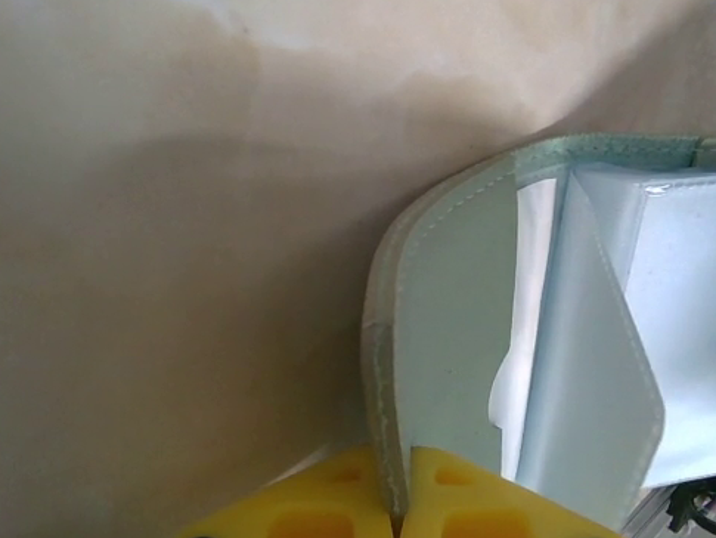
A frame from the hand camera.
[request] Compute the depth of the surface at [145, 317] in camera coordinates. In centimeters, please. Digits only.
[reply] 7
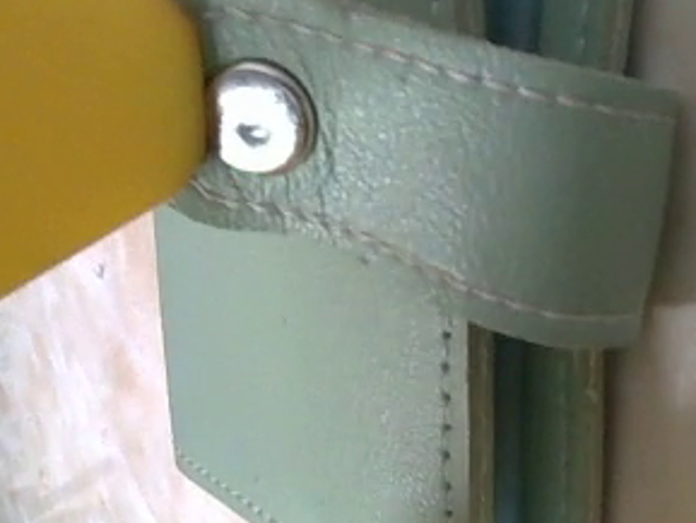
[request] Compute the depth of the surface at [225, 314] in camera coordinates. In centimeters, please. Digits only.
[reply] 12
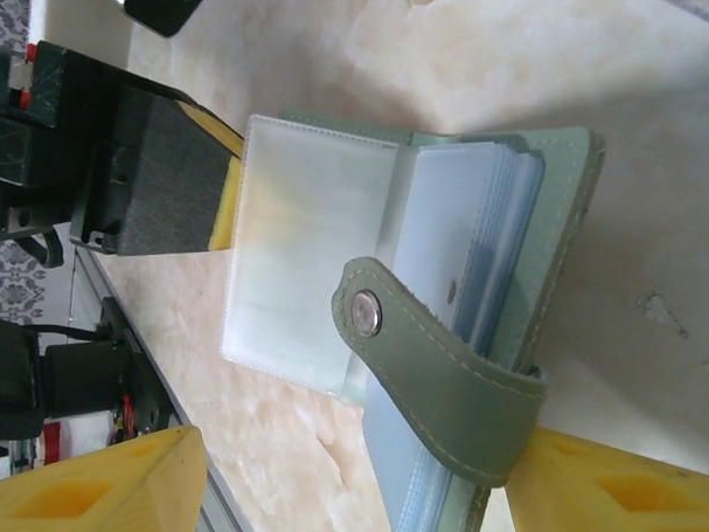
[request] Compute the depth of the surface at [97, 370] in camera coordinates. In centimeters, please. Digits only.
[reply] 38
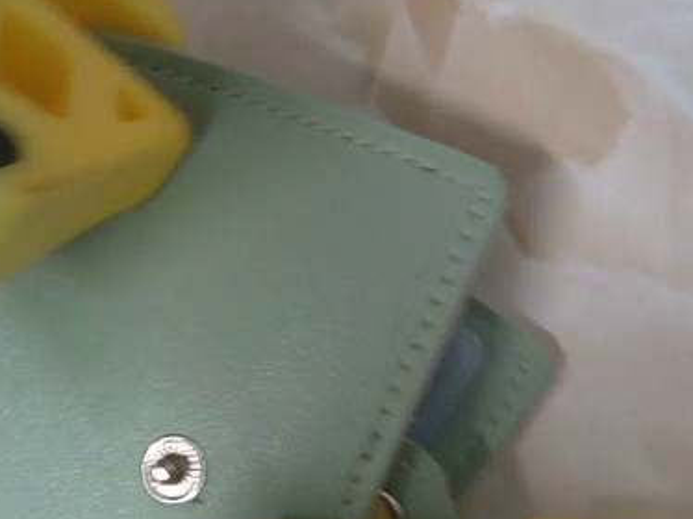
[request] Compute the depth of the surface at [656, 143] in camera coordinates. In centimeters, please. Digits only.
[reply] 10
